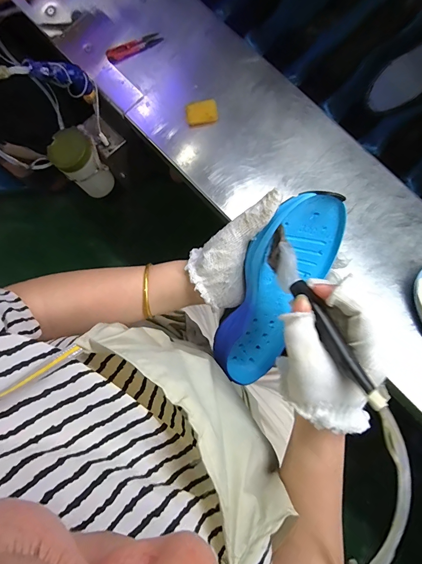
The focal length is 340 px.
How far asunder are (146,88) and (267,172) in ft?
0.844

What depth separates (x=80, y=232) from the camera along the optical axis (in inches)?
55.37

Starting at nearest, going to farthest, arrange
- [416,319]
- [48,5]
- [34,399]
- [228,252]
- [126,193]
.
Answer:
[34,399], [228,252], [416,319], [48,5], [126,193]

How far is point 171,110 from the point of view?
0.583 meters

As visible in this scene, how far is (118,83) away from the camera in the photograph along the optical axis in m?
0.579

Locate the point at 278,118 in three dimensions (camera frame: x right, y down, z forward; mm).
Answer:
(111, -269, 565)

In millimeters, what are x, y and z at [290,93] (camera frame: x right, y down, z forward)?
(130, -309, 565)

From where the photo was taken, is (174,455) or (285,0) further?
(285,0)

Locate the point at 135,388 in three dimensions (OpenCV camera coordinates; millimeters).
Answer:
(-60, 84, 272)

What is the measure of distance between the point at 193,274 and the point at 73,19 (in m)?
0.597

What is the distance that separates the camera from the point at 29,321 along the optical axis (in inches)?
12.24

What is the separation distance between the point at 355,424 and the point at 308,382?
0.052 m

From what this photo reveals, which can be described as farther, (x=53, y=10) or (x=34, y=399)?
(x=53, y=10)

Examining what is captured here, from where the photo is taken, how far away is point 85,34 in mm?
611

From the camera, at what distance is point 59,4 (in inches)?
24.27

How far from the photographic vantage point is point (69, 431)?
0.722 ft

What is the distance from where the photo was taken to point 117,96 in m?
0.578

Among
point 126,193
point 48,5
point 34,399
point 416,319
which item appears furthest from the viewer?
point 126,193

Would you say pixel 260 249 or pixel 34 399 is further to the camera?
pixel 260 249

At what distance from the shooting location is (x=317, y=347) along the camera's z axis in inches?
10.24

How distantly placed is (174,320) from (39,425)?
0.937ft

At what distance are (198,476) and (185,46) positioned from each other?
652 millimetres
